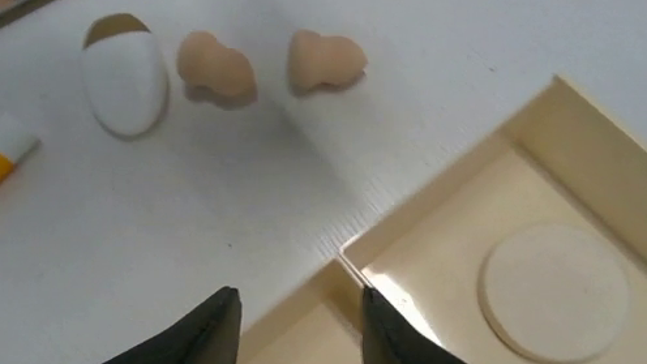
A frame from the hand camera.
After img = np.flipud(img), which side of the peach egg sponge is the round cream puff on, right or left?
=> right
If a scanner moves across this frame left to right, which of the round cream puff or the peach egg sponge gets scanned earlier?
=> the peach egg sponge
